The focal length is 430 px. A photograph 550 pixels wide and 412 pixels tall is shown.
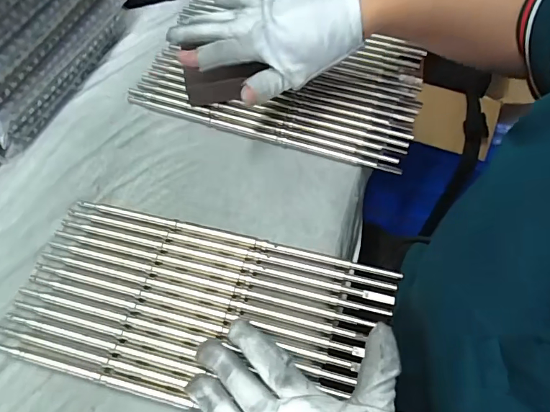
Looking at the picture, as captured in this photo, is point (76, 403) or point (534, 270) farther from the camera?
point (76, 403)

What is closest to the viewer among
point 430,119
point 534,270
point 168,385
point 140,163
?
point 534,270

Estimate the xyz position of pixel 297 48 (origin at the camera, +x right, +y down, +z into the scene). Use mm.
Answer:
(17, -120, 331)

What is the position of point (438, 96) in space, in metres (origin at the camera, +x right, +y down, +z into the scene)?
(0.250, -0.166, 0.661)

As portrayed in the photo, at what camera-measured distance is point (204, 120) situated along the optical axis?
1.328 ft

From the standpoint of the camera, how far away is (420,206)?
85.4 cm

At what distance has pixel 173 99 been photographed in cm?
41.7

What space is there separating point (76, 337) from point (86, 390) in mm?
36

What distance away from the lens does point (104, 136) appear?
0.398 metres

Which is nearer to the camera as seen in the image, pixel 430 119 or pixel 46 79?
pixel 46 79

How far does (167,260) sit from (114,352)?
0.240 feet

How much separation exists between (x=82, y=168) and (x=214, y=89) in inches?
5.33

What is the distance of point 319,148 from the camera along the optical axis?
1.248 feet

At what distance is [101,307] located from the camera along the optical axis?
0.313 metres

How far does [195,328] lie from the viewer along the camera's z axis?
30.2 cm

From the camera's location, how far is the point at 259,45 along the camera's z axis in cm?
33.9

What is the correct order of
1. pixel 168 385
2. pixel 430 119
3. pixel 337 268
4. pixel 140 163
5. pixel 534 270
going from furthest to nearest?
pixel 430 119 → pixel 140 163 → pixel 337 268 → pixel 168 385 → pixel 534 270

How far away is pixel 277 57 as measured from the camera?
13.19 inches

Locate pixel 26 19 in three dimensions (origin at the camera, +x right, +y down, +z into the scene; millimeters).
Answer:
(-202, -151, 353)

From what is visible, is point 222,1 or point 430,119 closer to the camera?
point 222,1

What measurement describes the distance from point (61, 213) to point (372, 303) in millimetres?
259

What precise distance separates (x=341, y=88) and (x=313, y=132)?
0.061m

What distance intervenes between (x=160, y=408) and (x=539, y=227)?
0.251m
